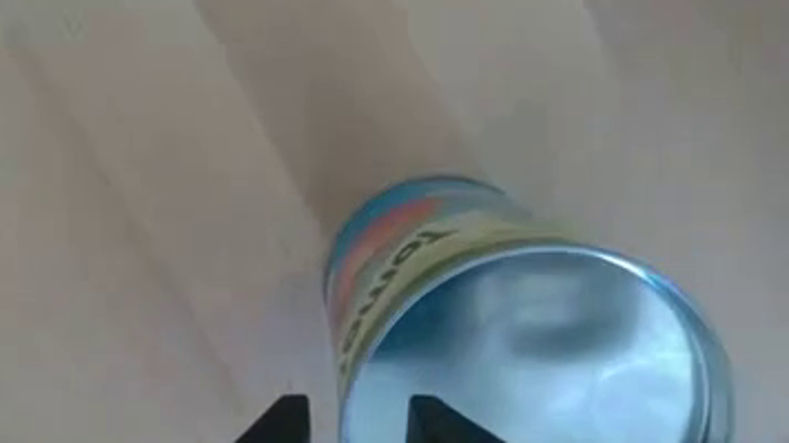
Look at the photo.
[request] Say the move that gets the fingers lined up with the can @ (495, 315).
A. 2.4 centimeters left / 0.8 centimeters up B. 2.4 centimeters right / 0.8 centimeters up
[reply] B.
[request] Going 1.2 centimeters along the direction the fingers point: short of the can still?
A. Yes B. No
[reply] A.
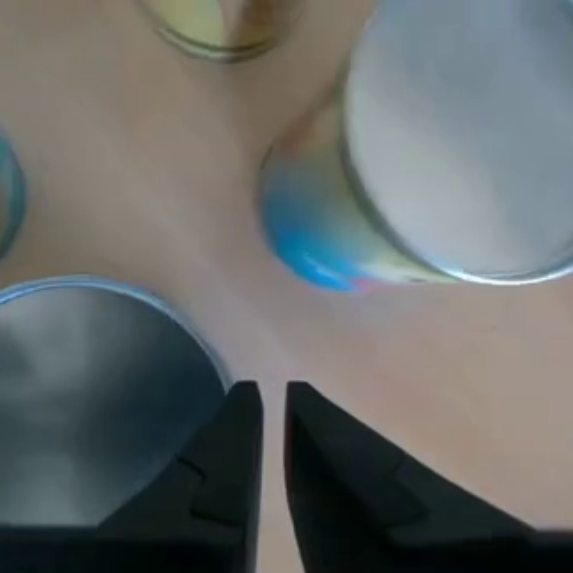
[request] Say the move that gets the fingers lined up with the can @ (221, 29).
A. 0.6 centimeters left / 7.8 centimeters up B. 0.6 centimeters left / 7.8 centimeters down
[reply] A.
[request] Going 5 centimeters along the direction the fingers point: short of the can @ (221, 29) still?
A. No B. Yes
[reply] B.
